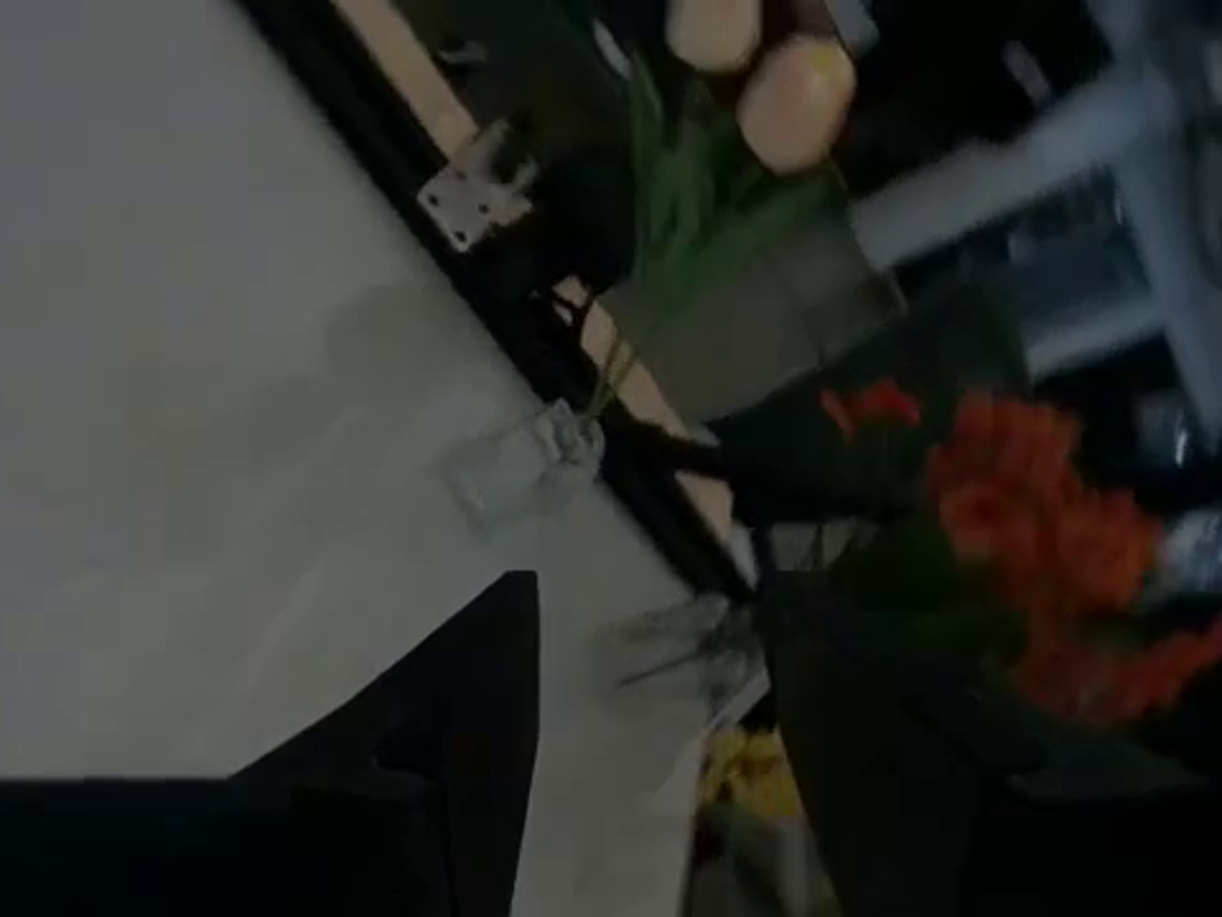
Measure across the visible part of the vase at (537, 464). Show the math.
Real size ≈ 9.7 cm
Opposite edges: (459, 501), (602, 434)
Size in pixels = √((602 - 459)² + (501 - 434)²) = 158 px
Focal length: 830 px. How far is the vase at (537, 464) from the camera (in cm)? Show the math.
Distance from the camera = focal length · real size / size in pixels = 830 · 9.7 / 158 = 51.0 cm
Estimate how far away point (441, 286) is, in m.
0.583
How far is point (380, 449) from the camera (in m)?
0.480
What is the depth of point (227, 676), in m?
0.355
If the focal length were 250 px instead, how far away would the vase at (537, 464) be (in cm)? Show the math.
Distance from the camera = focal length · real size / size in pixels = 250 · 9.7 / 158 = 15.3 cm
